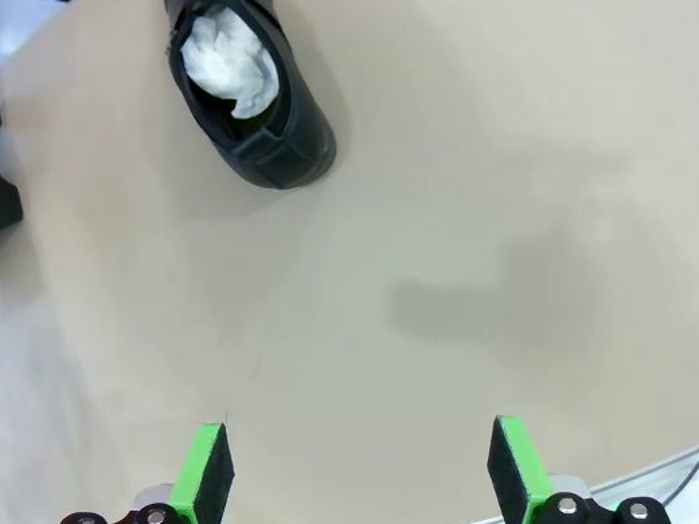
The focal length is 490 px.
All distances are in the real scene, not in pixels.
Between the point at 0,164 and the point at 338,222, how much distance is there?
39.3cm

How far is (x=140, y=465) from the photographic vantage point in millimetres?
418

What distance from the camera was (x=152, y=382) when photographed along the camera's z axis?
0.41m

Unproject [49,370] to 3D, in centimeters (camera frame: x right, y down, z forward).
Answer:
(-31.7, 10.9, 43.7)

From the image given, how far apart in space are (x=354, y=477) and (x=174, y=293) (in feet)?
0.70

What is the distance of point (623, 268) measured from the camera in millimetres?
309

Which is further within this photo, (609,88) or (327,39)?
(327,39)

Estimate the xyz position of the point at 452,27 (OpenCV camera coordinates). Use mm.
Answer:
(74, -172, 324)

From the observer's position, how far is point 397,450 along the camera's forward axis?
35.8 cm

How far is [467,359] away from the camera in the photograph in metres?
0.34

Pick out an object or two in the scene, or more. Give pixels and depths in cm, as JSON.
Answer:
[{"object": "stuffed shoe", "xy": [246, 73], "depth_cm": 30.1}]

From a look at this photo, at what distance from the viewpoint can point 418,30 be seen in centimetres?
32.9

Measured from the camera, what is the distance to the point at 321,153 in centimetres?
31.3

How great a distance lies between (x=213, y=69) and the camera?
0.30m

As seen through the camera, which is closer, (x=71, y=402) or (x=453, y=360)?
(x=453, y=360)

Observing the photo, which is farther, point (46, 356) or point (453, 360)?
point (46, 356)

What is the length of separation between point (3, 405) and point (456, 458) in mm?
515

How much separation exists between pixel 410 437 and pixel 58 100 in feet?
1.49
